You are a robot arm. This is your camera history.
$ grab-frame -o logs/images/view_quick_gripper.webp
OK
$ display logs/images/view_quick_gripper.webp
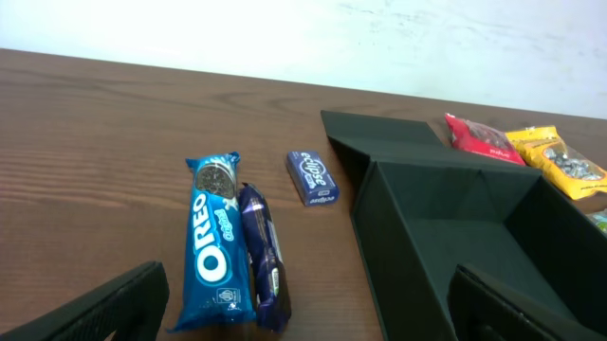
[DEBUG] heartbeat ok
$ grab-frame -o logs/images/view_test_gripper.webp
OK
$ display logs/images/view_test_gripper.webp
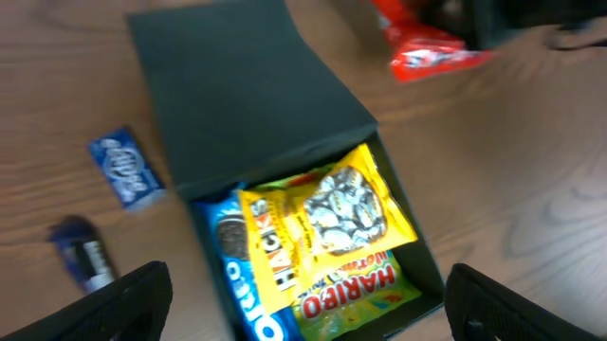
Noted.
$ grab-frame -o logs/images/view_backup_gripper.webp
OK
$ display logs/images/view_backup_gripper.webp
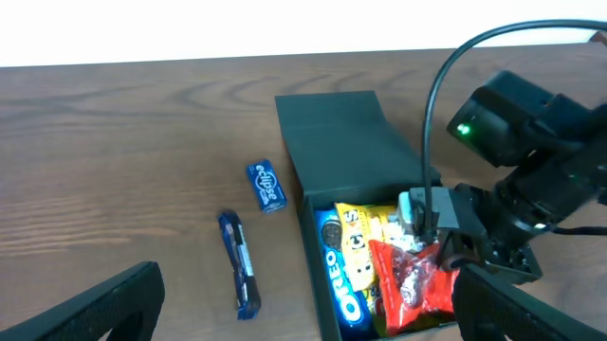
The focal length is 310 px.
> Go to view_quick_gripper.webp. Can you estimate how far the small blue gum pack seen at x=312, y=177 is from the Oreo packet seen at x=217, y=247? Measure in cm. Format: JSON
{"answer_cm": 14.4}
